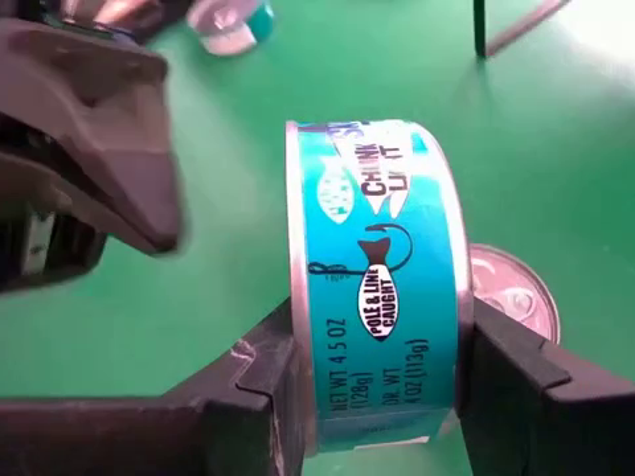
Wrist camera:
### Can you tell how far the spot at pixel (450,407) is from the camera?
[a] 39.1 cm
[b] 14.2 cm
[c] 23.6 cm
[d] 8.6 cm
[d] 8.6 cm

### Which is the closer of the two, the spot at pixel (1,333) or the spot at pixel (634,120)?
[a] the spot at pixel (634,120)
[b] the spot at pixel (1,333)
[a] the spot at pixel (634,120)

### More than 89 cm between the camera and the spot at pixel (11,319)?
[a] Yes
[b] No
[b] No

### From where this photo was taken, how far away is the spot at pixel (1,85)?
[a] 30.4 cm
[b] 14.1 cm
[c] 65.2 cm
[b] 14.1 cm

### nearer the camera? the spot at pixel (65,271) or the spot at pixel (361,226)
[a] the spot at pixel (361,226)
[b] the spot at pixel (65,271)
[a] the spot at pixel (361,226)

